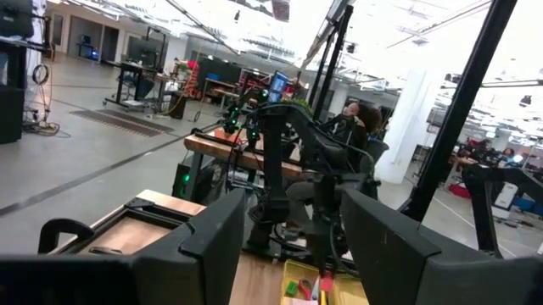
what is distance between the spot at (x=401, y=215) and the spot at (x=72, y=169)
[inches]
Around 133.8 in, point to point.
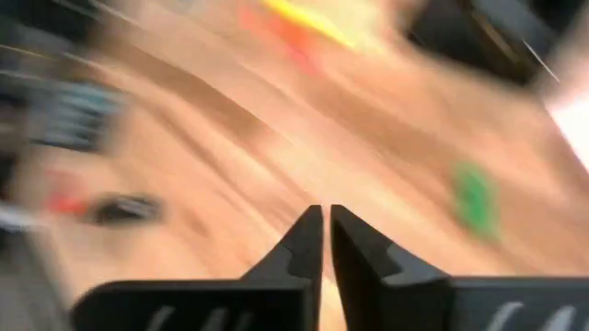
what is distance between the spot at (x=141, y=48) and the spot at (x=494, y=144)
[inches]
Around 17.7 in, point to point.
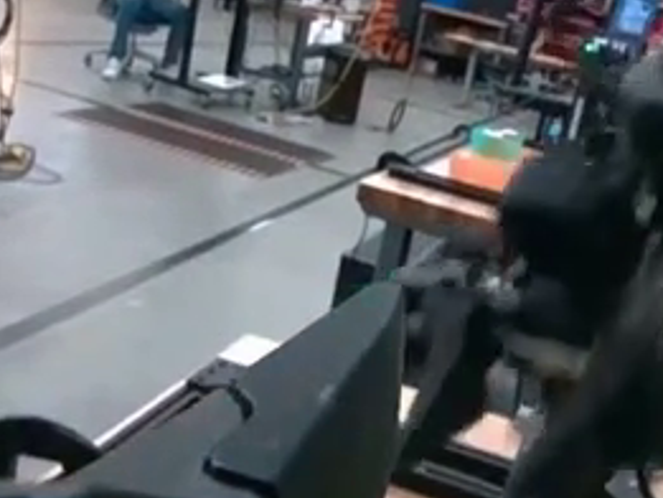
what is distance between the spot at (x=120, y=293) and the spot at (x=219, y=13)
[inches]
Around 133.6 in, point to point.
